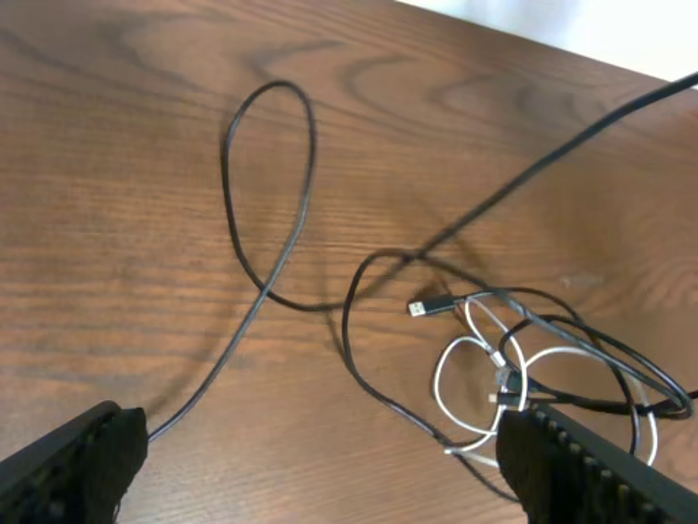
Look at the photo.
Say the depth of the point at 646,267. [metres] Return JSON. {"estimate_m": 0.648}
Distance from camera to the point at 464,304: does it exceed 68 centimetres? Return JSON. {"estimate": false}
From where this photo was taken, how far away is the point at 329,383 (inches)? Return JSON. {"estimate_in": 14.8}
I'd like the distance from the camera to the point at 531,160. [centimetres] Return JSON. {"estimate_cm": 56.3}
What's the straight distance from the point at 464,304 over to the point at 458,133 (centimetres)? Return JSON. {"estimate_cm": 18.3}
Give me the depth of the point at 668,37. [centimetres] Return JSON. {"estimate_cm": 64.9}
